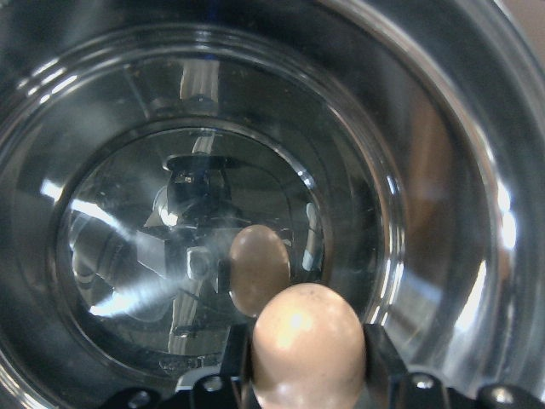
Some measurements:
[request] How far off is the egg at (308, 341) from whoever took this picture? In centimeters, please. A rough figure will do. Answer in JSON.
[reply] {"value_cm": 13}
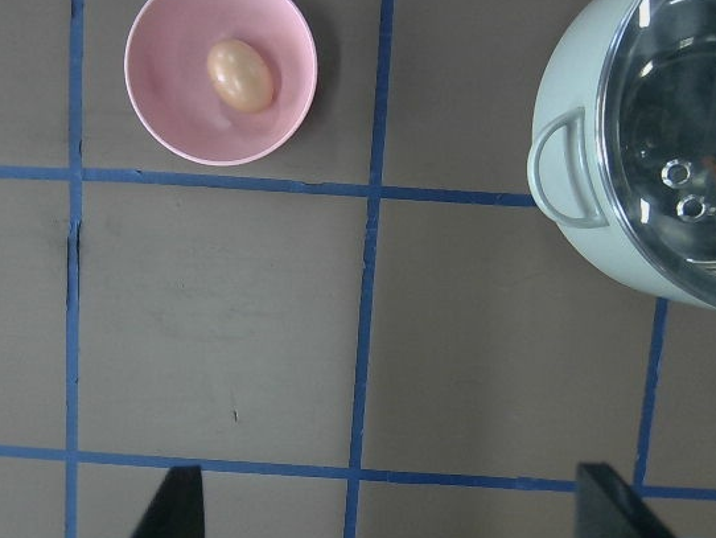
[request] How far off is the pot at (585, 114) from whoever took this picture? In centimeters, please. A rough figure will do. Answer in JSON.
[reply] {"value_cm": 36}
